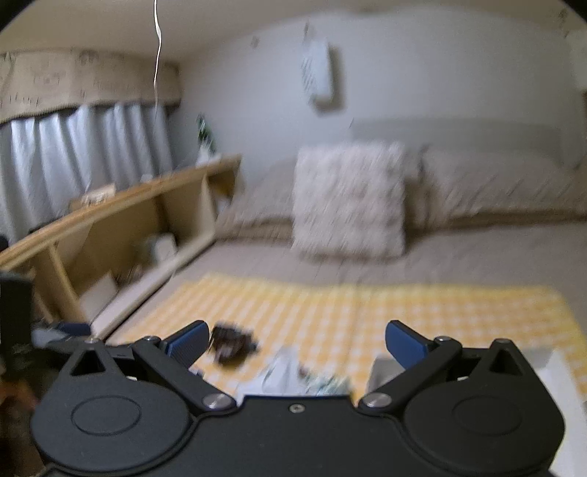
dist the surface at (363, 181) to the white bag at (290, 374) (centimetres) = 57.3
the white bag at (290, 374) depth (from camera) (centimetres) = 38.1
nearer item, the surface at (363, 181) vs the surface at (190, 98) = surface at (363, 181)
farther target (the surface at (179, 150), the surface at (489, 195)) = surface at (179, 150)
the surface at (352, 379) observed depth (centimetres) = 40.6
